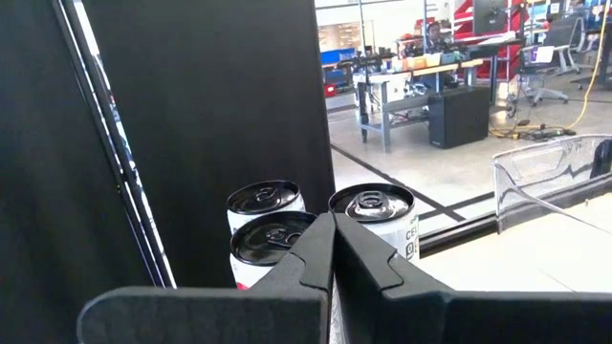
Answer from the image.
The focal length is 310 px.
(1) What's the z-distance of point <156, 277> from the camera in cm? Just the number.
Solution: 76.5
(2) Distance of point <580, 45> from the lens in cm? Just the number.
Solution: 384.5
(3) How far is point <437, 21> located from point <251, 182> in cm? Just the number.
Solution: 363.6
